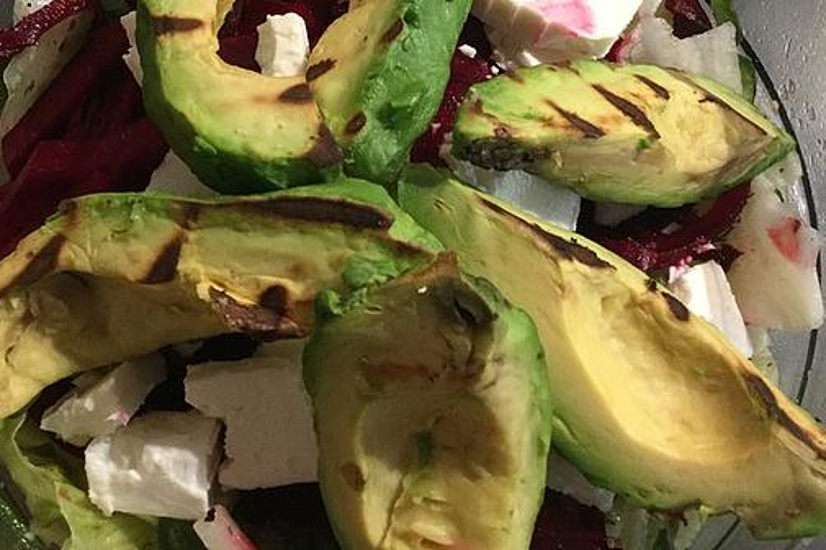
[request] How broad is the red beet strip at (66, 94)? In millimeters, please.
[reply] Roughly 8 millimeters.
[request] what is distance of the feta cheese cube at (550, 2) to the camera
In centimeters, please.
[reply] Roughly 41.1 centimeters.
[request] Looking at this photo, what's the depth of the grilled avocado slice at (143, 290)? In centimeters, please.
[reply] Roughly 36.5 centimeters.
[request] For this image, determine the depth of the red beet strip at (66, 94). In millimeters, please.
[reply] Roughly 438 millimeters.
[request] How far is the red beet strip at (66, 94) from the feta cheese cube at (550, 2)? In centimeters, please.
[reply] Roughly 10.3 centimeters.
